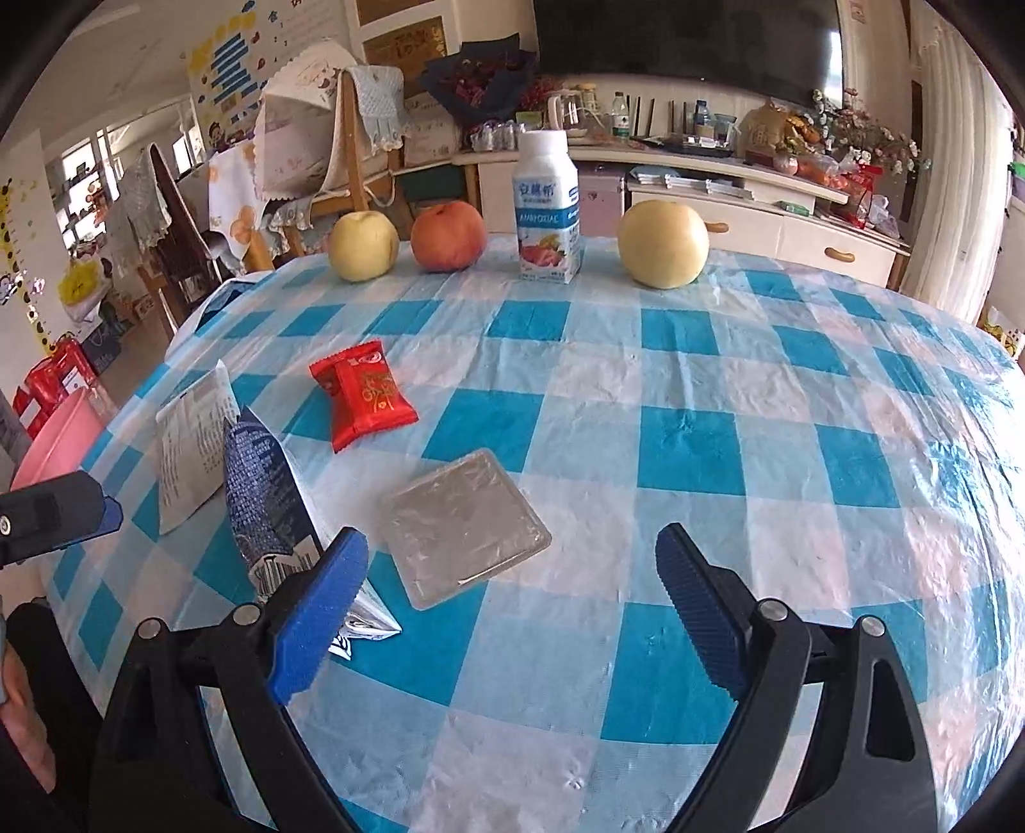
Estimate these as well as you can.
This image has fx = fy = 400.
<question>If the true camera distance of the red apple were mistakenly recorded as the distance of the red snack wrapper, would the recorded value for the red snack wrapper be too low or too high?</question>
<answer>Too high.</answer>
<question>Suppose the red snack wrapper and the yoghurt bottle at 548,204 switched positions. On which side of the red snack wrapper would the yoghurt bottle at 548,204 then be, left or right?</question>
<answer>Left.</answer>
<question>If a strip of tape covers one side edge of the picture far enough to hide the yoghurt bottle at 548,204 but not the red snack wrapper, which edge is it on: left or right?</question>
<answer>Right.</answer>
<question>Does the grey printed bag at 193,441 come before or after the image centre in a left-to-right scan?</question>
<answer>Before.</answer>
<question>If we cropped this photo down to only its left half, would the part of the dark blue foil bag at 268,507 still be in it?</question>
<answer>Yes.</answer>
